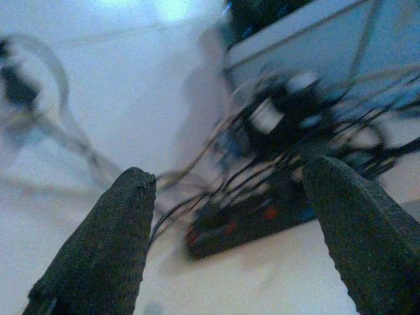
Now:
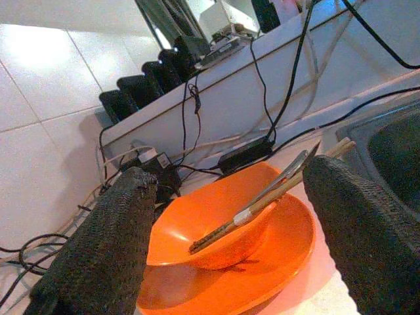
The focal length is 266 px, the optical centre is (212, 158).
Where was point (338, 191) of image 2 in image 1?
on the gripper
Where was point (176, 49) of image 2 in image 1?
out of view
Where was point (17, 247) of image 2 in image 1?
hidden
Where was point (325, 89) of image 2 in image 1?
out of view
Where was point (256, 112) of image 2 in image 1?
out of view
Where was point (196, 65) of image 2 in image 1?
out of view
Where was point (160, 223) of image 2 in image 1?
out of view
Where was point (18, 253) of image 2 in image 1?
hidden
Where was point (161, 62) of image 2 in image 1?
out of view
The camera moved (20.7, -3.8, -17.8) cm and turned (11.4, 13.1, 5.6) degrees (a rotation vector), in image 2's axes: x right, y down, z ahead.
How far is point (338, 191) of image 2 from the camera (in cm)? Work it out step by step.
Same point in image 1: it moves with the camera, so can't triangulate
Depth by eye ≈ 8.0 cm
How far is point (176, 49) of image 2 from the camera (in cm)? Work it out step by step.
Same point in image 1: out of view, so can't triangulate
Depth by eye ≈ 66.3 cm
